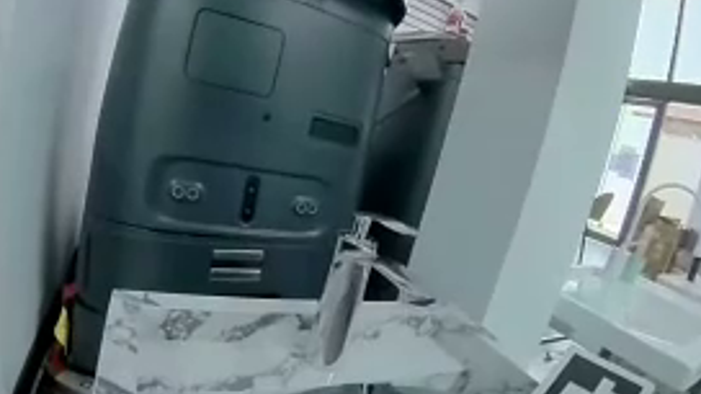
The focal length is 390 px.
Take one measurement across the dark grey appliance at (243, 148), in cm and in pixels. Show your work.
Actual size ~ 50.9 cm
Opposite edges: (100, 127), (365, 166)
Size in pixels = sqrt((365 - 100)**2 + (166 - 127)**2) = 268 px
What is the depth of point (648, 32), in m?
4.861
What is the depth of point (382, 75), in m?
0.818
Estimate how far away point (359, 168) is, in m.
0.812
